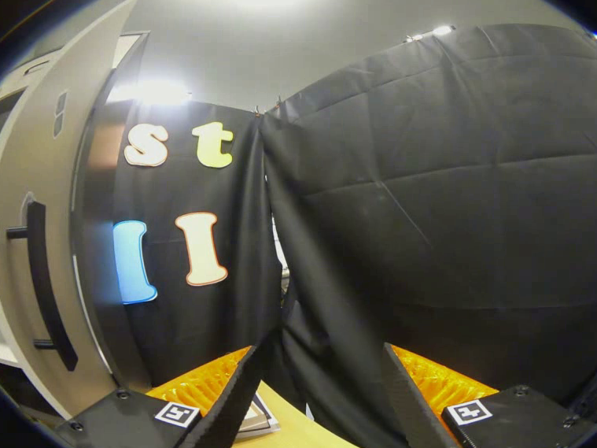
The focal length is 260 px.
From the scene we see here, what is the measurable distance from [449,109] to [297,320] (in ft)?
3.360

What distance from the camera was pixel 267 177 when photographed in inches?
45.66

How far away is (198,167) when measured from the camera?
0.999 meters

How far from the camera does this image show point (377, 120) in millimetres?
682

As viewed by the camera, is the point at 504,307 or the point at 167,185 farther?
the point at 167,185

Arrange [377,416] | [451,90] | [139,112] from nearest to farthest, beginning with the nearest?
1. [451,90]
2. [377,416]
3. [139,112]

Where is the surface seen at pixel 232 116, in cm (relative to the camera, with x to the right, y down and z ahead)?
(-35.8, -64.6, 118.2)

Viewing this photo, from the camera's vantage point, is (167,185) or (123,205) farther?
(167,185)

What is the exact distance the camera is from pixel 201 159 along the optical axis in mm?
1019

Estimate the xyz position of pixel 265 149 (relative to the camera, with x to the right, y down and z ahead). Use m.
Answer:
(-0.170, -0.427, 1.196)

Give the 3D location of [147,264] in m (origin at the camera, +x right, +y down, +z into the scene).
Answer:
(-0.529, 0.145, 0.743)

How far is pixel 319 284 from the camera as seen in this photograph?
855mm

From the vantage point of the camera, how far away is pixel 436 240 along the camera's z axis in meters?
0.544

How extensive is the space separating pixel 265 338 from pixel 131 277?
62.5cm

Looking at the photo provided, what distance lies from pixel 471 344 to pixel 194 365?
929mm

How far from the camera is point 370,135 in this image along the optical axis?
2.303ft

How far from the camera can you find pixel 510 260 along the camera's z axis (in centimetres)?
39.8

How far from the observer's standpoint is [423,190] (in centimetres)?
57.1

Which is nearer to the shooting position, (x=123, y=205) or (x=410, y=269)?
(x=410, y=269)

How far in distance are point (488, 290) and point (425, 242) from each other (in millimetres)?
213

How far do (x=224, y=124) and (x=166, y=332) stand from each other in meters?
1.089

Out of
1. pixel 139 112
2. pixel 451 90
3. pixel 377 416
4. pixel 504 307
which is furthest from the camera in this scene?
pixel 139 112

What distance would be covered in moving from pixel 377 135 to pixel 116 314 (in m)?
0.888
